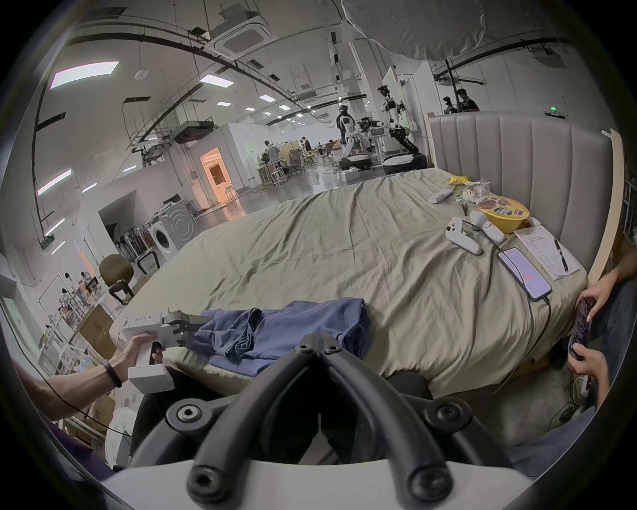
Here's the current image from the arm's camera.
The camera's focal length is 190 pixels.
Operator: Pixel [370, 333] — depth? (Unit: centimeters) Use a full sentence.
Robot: Pixel [370, 333] appears at a camera distance of 30.5 centimeters.
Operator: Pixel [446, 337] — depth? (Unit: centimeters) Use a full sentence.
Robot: Pixel [446, 337] appears at a camera distance of 24.5 centimeters.
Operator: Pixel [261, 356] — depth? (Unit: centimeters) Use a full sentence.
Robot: Pixel [261, 356] appears at a camera distance of 29.1 centimeters.
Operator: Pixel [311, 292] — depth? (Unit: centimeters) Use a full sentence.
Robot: Pixel [311, 292] appears at a camera distance of 43.7 centimeters.
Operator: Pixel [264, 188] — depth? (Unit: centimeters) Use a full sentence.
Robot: Pixel [264, 188] appears at a camera distance of 591.4 centimeters.
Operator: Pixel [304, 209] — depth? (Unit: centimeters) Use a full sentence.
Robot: Pixel [304, 209] appears at a camera distance of 96.9 centimeters.
